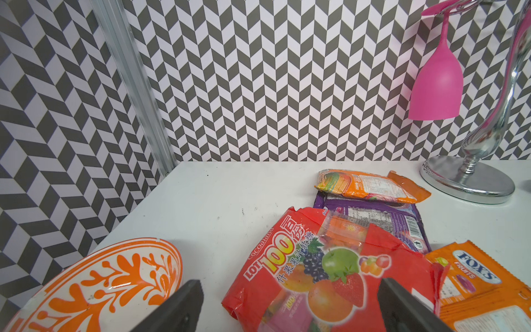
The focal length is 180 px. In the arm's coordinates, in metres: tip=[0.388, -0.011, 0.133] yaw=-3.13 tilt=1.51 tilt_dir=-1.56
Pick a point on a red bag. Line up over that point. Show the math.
Red bag: pixel (316, 267)
Spot straight below the gripper: below the picture
Gap right in the picture: about 0.034 m
Gap up in the picture: about 0.058 m
Picture right, in the arm's axes = (cos(yaw), sin(yaw)) = (cos(-3.13), sin(-3.13)) = (-1.000, -0.012)
Picture up, in the arm's axes = (-sin(yaw), cos(yaw)) = (0.012, -1.000)
Move = gap right * picture right + gap up * picture up = 0.034 * (-1.000, -0.012) + 0.058 * (0.012, -1.000) = (-0.033, -0.058) m
New position = tip + move = (0.388, -0.011) + (-0.033, -0.058) = (0.355, -0.069) m
Distance to move = sqrt((-0.033)^2 + (-0.058)^2) = 0.067 m
Lined up before the move (within 0.02 m)? 0.067 >= 0.02, so no
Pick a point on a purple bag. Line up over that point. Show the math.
Purple bag: pixel (388, 221)
Spot straight below the gripper: below the picture
Gap right in the picture: about 0.150 m
Gap up in the picture: about 0.137 m
Picture right, in the arm's axes = (cos(yaw), sin(yaw)) = (cos(-3.13), sin(-3.13)) = (-1.000, -0.012)
Picture up, in the arm's axes = (-sin(yaw), cos(yaw)) = (0.012, -1.000)
Move = gap right * picture right + gap up * picture up = 0.150 * (-1.000, -0.012) + 0.137 * (0.012, -1.000) = (-0.148, -0.139) m
New position = tip + move = (0.388, -0.011) + (-0.148, -0.139) = (0.240, -0.150) m
Distance to move = sqrt((-0.148)^2 + (-0.139)^2) = 0.203 m
Lined up before the move (within 0.02 m)? 0.203 >= 0.02, so no
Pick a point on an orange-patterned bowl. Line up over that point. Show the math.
Orange-patterned bowl: pixel (100, 281)
Spot straight below the gripper: below the picture
Gap right in the picture: about -0.190 m
Gap up in the picture: about 0.060 m
Picture right, in the arm's axes = (cos(yaw), sin(yaw)) = (cos(-3.13), sin(-3.13)) = (-1.000, -0.012)
Picture up, in the arm's axes = (-sin(yaw), cos(yaw)) = (0.012, -1.000)
Move = gap right * picture right + gap up * picture up = -0.190 * (-1.000, -0.012) + 0.060 * (0.012, -1.000) = (0.191, -0.058) m
New position = tip + move = (0.388, -0.011) + (0.191, -0.058) = (0.579, -0.069) m
Distance to move = sqrt(0.191^2 + (-0.058)^2) = 0.200 m
Lined up before the move (within 0.02 m)? 0.200 >= 0.02, so no
